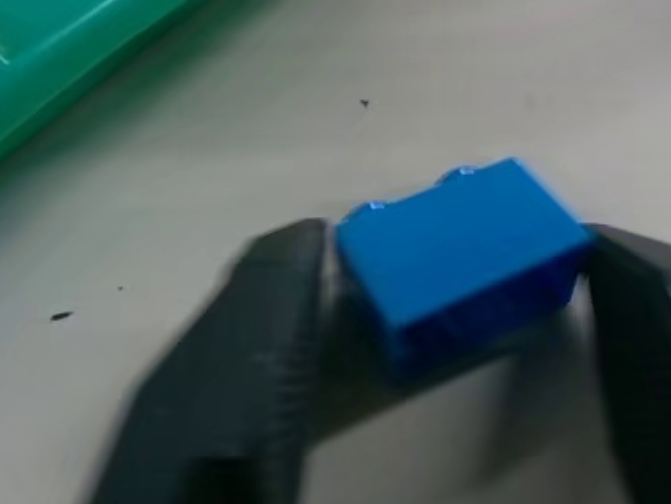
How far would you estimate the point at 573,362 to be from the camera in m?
0.10

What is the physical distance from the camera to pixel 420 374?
0.10m

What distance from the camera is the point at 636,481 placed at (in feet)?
0.28

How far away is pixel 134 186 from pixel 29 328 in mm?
33

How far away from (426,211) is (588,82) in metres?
0.06

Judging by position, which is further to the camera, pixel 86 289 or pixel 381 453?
pixel 86 289

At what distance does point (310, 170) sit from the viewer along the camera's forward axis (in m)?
0.13

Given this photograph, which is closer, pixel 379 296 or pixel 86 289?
pixel 379 296

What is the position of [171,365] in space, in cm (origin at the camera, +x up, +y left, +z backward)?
(-1.2, 1.7, -7.6)

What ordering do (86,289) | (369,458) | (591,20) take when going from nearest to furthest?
(369,458), (86,289), (591,20)

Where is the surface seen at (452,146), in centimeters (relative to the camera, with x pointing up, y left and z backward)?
(2.0, -2.2, -13.2)

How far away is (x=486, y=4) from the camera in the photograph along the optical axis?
0.537 ft

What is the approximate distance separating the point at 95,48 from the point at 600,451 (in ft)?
0.33

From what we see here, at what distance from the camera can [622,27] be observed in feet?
0.49

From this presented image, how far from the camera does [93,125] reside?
0.15 m

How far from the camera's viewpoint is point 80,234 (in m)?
0.13

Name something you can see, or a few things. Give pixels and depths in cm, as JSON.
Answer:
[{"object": "blue block", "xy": [460, 253], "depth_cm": 10.0}]

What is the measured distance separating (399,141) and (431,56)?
0.03 meters
